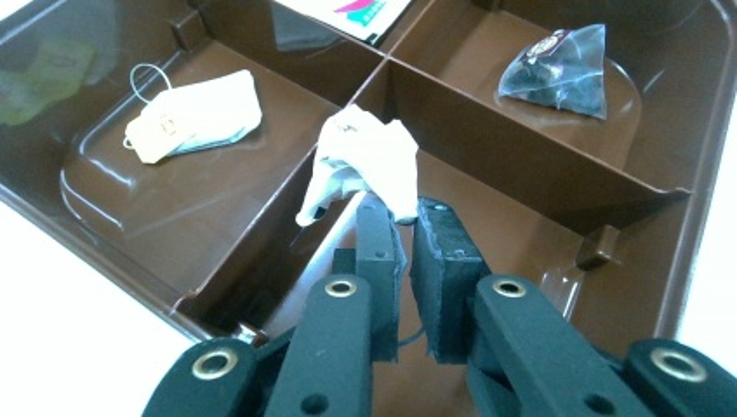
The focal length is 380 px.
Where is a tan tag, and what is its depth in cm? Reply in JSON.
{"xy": [159, 129], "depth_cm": 18.6}
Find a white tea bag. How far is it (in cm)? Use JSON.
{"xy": [364, 160], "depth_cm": 9.8}
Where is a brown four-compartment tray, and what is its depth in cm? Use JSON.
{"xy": [557, 157], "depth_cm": 15.2}
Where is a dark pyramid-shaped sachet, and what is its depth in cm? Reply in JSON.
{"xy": [560, 70], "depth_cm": 19.6}
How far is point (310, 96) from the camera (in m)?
0.207
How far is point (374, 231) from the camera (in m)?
0.087
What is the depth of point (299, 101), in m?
0.205
